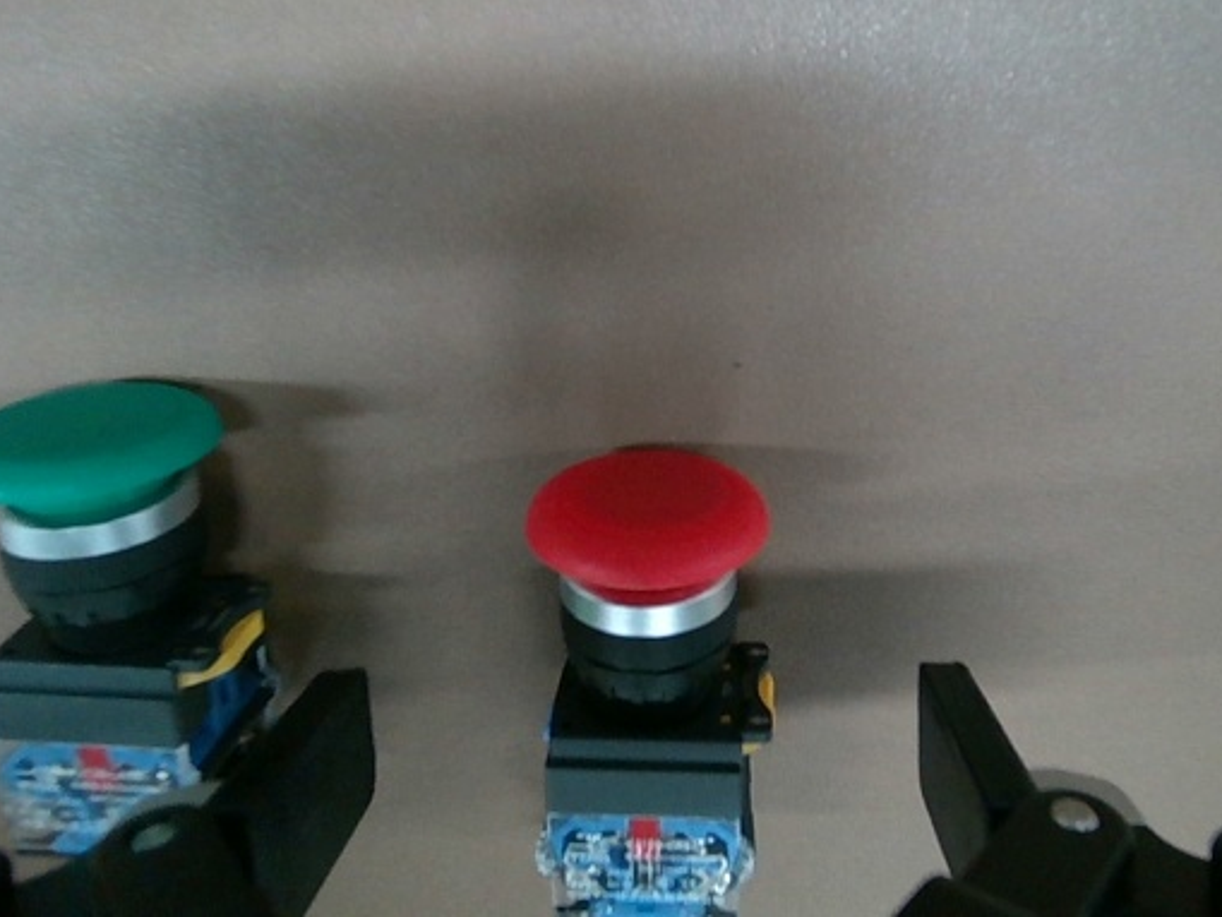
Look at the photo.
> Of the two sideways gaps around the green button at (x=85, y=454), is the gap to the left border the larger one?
No
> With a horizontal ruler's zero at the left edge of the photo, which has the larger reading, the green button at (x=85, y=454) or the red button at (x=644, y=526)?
The red button
